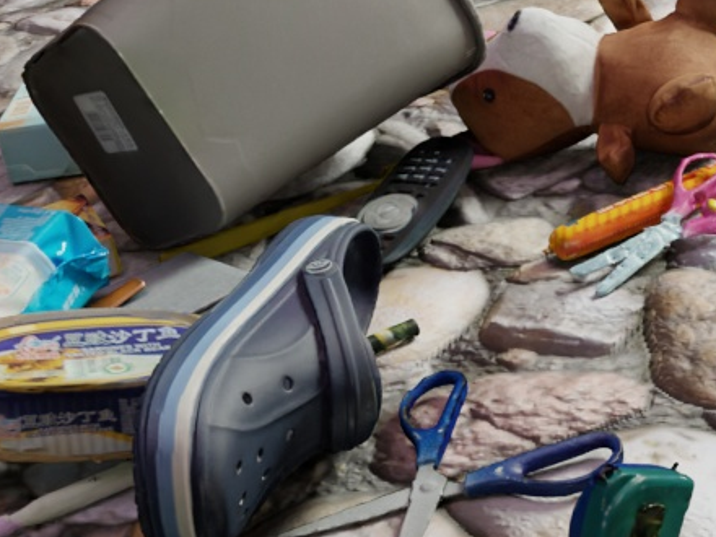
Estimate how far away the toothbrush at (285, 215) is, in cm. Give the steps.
Edges: (165, 257), (380, 180)
Real span across the line of sight ≈ 15.4 cm
Span in pixels = √((380 - 165)² + (257 - 180)²) = 228 px
Focal length ≈ 1490 px
Depth = focal length · real span / span in pixels = 1490 · 15.4 / 228 = 100.6 cm
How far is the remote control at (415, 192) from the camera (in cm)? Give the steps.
Edges: (471, 135), (381, 246)
Real span across the line of sight ≈ 9.1 cm
Span in pixels = √((471 - 381)² + (246 - 135)²) = 143 px
Depth = focal length · real span / span in pixels = 1490 · 9.1 / 143 = 94.8 cm
